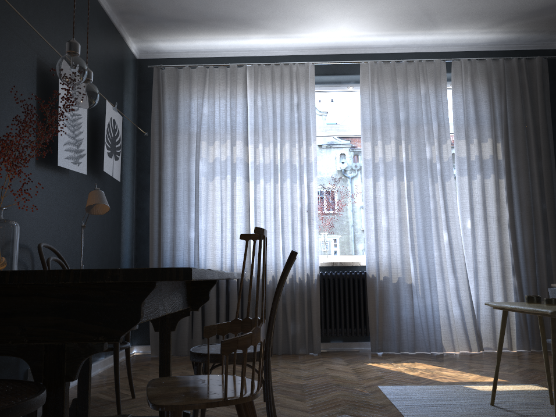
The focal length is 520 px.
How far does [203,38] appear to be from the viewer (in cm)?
497

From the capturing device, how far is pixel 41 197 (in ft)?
10.2

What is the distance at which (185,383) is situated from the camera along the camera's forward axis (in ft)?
5.25

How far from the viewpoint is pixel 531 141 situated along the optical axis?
4.91 meters

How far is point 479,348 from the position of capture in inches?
183

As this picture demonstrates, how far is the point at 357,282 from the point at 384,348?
2.12 ft

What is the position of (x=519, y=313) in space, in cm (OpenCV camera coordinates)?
(221, 97, 474)

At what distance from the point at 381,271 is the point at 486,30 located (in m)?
2.51

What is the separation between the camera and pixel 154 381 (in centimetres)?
164

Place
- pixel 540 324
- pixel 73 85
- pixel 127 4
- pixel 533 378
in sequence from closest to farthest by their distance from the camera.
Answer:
pixel 73 85 → pixel 540 324 → pixel 533 378 → pixel 127 4

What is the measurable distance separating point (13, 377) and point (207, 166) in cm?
267

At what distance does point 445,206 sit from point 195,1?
287 cm

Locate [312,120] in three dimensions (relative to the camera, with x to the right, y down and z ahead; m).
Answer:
(0.33, -0.86, 5.01)

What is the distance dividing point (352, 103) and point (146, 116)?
2119 millimetres

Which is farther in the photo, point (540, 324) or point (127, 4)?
point (127, 4)

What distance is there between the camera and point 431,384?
3.30m

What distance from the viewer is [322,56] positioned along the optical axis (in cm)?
527

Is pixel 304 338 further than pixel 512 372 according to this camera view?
Yes

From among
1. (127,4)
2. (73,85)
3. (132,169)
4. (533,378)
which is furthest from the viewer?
(132,169)

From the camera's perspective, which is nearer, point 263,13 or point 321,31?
point 263,13

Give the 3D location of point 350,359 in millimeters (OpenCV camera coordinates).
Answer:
(611, 1277, 4349)

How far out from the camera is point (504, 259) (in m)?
4.77

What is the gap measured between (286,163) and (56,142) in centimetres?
221
